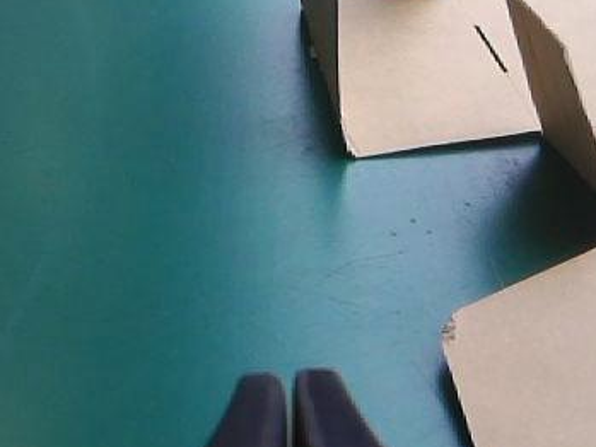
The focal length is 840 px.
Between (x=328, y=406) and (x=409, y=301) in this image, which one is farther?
(x=409, y=301)

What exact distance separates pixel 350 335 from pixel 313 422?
252 millimetres

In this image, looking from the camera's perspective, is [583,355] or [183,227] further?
[183,227]

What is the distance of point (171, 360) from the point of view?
0.343m

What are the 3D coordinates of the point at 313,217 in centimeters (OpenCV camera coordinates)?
(0.7, -0.3, 40.8)

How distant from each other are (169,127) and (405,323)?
190 millimetres

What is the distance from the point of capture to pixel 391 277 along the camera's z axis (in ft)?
1.230

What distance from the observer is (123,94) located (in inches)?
19.56

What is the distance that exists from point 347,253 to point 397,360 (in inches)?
2.59

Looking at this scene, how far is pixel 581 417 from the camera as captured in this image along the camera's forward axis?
316 mm

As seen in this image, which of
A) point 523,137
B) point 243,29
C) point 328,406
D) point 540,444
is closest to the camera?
point 328,406

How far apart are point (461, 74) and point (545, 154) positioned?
8.6 cm

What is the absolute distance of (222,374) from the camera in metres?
0.337

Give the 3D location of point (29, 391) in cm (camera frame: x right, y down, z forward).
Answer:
(-10.6, 6.7, 33.3)

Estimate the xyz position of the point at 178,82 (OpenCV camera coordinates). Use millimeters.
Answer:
(-72, -85, 505)

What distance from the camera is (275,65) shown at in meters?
0.516

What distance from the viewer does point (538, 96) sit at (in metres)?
0.439

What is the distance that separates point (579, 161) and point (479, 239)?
0.237 feet

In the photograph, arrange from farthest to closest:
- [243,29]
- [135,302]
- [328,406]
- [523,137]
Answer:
[243,29] → [523,137] → [135,302] → [328,406]

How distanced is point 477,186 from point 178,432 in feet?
0.641

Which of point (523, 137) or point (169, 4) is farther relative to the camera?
point (169, 4)

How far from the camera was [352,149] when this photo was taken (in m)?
0.447

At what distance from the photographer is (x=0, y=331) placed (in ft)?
1.173
